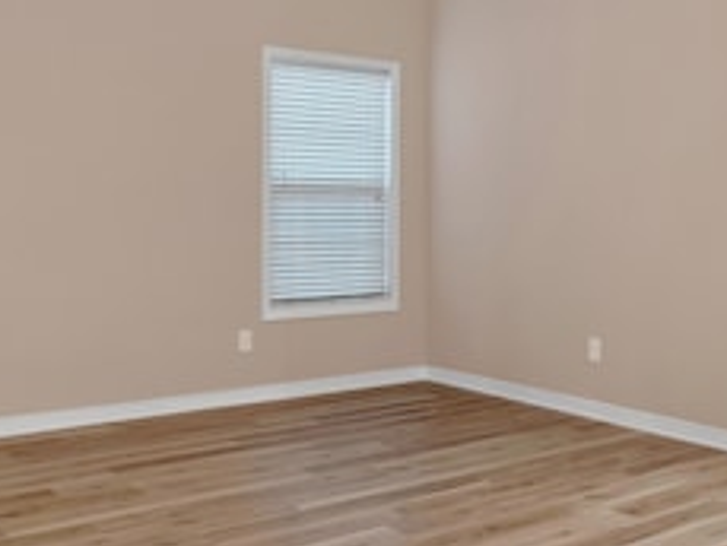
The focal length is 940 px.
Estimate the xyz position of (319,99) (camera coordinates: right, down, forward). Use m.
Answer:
(-0.26, -1.08, 5.86)

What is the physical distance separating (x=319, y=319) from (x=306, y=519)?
7.69ft

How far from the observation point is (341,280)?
601 cm

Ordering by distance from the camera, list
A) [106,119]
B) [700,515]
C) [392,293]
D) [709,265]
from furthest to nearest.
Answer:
[392,293] > [106,119] > [709,265] > [700,515]

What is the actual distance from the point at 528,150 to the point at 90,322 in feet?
8.52

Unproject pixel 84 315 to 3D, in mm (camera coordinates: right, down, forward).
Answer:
(-1455, 219, 5176)

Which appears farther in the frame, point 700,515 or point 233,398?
point 233,398

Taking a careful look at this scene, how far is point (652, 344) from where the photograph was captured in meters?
4.65

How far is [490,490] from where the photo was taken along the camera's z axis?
3.85m

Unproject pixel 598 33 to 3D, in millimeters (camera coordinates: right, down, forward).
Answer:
(1265, -1283, 4884)

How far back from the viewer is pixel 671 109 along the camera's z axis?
4493 millimetres

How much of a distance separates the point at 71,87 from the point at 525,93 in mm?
2480

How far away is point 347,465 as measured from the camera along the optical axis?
4.28m

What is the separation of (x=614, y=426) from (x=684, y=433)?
0.40 metres

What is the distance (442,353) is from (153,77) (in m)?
2.46

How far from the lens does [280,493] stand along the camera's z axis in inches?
154

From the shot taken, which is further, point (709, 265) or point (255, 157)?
point (255, 157)

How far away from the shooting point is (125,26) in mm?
5182

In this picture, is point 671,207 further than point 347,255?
No

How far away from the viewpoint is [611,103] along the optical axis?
4.83m

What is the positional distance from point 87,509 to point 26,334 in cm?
154

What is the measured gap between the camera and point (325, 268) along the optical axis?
19.5ft

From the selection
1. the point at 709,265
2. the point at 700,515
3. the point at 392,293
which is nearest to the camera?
the point at 700,515
